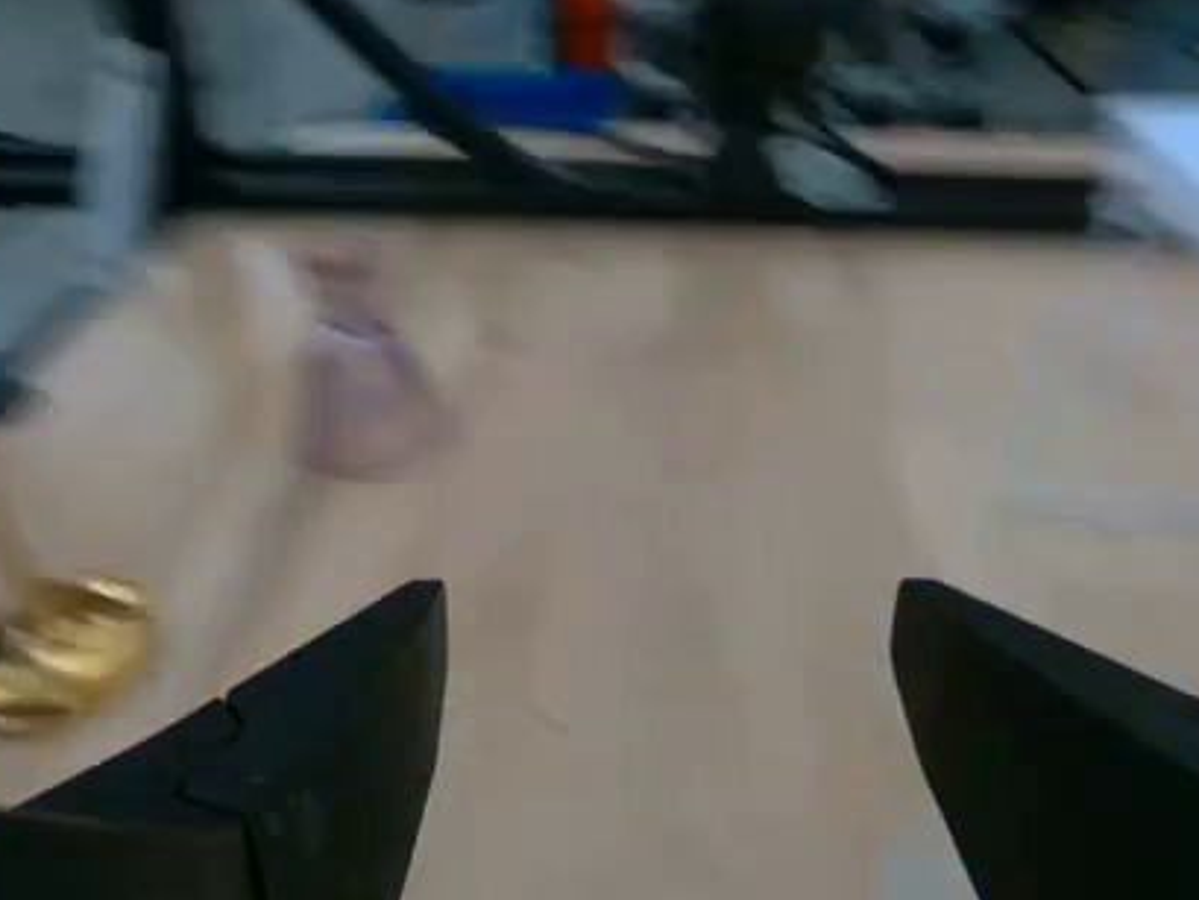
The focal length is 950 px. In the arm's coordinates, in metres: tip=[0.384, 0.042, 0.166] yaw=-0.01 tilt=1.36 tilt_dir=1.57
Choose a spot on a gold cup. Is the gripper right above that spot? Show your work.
Gold cup: pixel (57, 649)
Going straight down, the gripper lands: below the picture
Gap right in the picture ≈ -0.188 m
Gap up in the picture ≈ 0.147 m
Picture right, in the arm's axes = (cos(yaw), sin(yaw)) = (cos(-0.01), sin(-0.01)) = (1.000, -0.010)
Picture up, in the arm's axes = (-sin(yaw), cos(yaw)) = (0.010, 1.000)
Move = gap right × picture right + gap up × picture up = -0.188 × (1.000, -0.010) + 0.147 × (0.010, 1.000) = (-0.187, 0.149) m
New position = tip + move = (0.384, 0.042) + (-0.187, 0.149) = (0.197, 0.191) m
Length of the move = √((-0.187)² + 0.149²) = 0.239 m
Lined up (within 0.02 m)? 0.239 ≥ 0.02, so no
